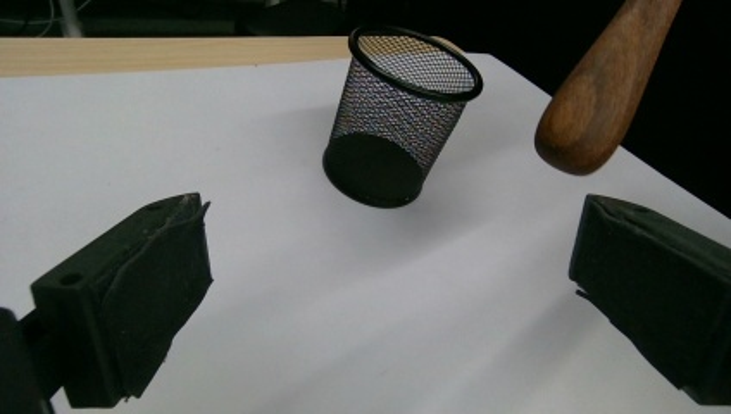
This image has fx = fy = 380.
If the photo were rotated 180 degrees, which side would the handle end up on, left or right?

left

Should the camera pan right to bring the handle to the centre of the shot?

yes

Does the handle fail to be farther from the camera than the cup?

yes

